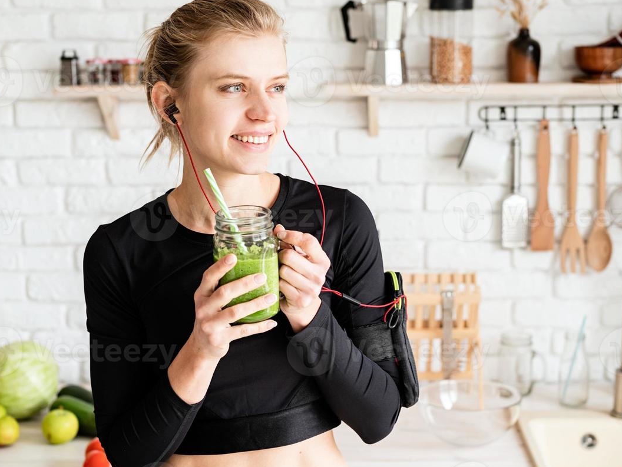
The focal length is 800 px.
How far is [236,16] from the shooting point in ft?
3.56

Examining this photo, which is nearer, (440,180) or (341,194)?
(341,194)

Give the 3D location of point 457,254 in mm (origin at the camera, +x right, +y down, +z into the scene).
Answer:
(381, 54, 2059)

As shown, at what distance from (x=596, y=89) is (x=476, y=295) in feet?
1.86

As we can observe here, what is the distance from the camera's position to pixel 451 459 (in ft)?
5.45

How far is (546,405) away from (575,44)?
888mm

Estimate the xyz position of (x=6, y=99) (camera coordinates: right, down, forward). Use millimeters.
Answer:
(-769, -339, 2070)

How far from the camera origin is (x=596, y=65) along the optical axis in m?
1.86

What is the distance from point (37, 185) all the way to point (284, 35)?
115 centimetres

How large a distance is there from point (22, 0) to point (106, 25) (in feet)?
0.71

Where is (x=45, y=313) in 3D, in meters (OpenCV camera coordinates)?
(-0.70, 0.21, 2.15)

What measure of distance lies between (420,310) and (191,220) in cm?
95

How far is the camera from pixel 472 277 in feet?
6.63

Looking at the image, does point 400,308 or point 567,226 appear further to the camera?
point 567,226

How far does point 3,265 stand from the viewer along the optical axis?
215 cm

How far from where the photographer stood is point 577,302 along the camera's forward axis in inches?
80.5

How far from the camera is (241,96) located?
1.06 metres

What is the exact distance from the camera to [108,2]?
2.01m

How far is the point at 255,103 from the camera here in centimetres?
105

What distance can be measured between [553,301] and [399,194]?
0.49m

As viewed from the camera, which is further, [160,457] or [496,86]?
[496,86]
